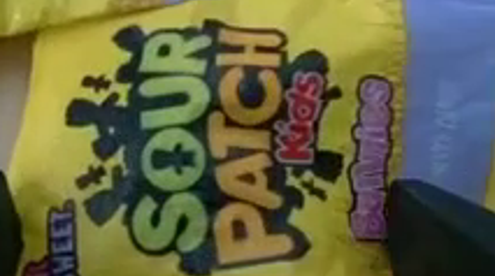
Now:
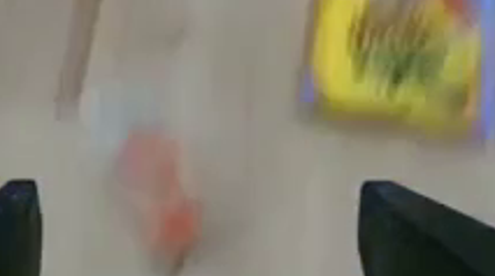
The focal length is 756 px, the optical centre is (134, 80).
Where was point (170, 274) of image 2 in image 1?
out of view
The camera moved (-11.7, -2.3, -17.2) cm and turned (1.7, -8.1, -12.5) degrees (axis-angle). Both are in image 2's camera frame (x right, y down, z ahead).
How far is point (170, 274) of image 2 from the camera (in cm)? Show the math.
Match in image 1: out of view, so can't triangulate
Depth by eye ~ 26.8 cm
